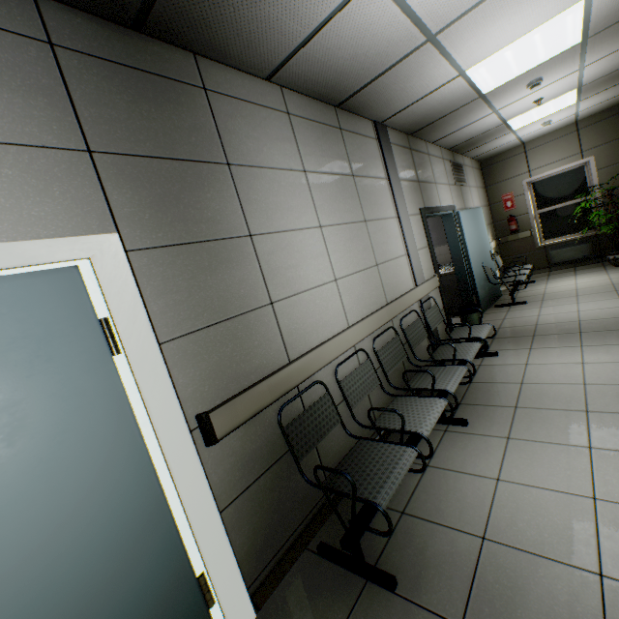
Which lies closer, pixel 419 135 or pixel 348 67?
pixel 348 67

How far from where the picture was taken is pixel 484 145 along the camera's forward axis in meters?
6.68

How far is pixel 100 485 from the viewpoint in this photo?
1310mm

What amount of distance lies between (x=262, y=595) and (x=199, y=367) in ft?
4.51

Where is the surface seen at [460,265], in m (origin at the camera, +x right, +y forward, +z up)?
(2.91, 5.94, 0.84)

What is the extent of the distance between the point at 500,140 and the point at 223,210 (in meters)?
7.28

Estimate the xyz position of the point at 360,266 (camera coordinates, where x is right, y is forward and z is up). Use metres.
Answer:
(0.51, 3.12, 0.43)

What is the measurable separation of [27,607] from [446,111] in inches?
221

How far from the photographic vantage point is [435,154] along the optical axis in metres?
5.55

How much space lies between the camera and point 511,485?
2.09 meters

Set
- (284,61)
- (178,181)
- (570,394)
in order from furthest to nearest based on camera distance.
(570,394)
(284,61)
(178,181)

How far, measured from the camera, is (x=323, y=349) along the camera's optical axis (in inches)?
96.3

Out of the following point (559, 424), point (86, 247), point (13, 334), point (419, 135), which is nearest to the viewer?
point (13, 334)

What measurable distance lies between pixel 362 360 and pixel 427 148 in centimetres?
423

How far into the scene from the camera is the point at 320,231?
8.93ft

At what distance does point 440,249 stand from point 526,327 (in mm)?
5325

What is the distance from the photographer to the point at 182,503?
5.03ft

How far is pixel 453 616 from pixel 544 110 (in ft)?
23.8

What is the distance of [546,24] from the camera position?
2.83 meters

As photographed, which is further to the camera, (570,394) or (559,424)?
(570,394)

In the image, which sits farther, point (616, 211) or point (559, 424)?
point (616, 211)

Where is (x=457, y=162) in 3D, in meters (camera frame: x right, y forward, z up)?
(3.20, 6.67, 3.18)

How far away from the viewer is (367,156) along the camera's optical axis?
141 inches
